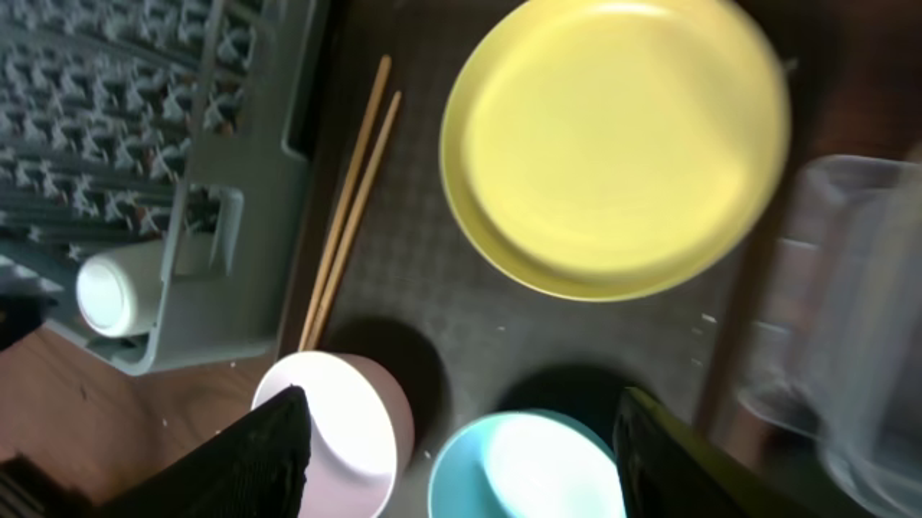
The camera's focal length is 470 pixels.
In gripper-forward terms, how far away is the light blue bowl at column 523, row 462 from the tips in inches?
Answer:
Approximately 5.5in
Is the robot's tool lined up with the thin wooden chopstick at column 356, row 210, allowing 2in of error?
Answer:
Nope
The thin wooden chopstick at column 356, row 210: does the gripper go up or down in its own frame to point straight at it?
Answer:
Down
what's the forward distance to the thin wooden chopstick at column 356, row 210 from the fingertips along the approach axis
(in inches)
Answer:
Approximately 10.1in
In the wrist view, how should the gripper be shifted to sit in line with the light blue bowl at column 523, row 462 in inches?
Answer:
1.6in to the right and 6.6in down
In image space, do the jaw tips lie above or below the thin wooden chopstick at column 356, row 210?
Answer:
Below
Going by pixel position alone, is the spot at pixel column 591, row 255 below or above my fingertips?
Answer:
Above
